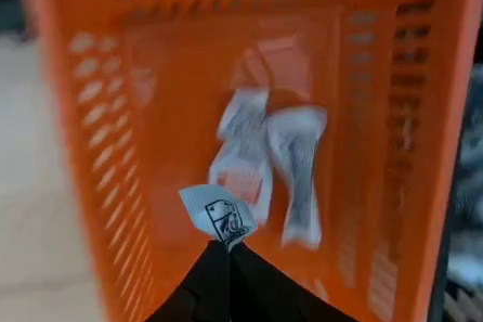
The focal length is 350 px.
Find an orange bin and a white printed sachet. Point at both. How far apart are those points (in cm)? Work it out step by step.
Orange bin: at (360, 53), depth ≈ 13.1 cm
White printed sachet: at (295, 124), depth ≈ 14.6 cm
Difference in the image plane ≈ 3.1 cm
Depth difference = 14.6 − 13.1 = 1.5 cm
Distance = √(difference in the image plane² + depth difference²) = √(3.1² + 1.5²) = 3.4 cm
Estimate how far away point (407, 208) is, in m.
0.119
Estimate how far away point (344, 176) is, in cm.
15.4
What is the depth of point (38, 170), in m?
0.156
